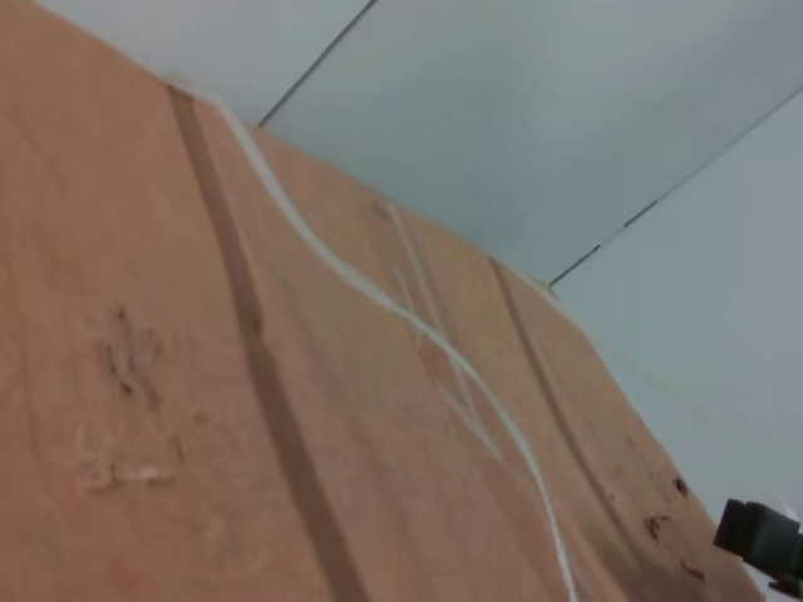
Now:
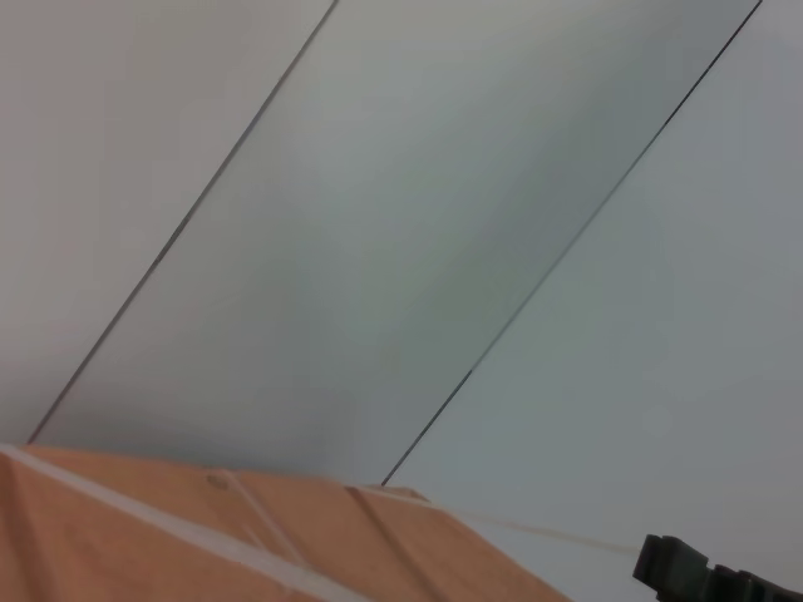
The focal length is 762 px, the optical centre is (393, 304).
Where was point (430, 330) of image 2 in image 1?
[641, 133]
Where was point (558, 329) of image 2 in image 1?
[788, 158]
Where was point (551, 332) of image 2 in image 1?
[777, 161]
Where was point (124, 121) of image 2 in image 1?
out of view
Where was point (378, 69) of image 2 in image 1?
out of view
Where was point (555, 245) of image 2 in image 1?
out of view
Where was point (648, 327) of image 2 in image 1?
out of view
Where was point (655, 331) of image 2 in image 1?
out of view
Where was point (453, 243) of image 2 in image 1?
[698, 34]
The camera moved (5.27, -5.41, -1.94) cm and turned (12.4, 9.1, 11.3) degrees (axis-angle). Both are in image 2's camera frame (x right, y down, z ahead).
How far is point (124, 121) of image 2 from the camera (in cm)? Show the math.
Match in image 1: out of view, so can't triangulate
Depth ≈ 52.2 cm
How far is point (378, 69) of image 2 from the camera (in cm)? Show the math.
Match in image 1: out of view, so can't triangulate
Depth ≈ 59.3 cm
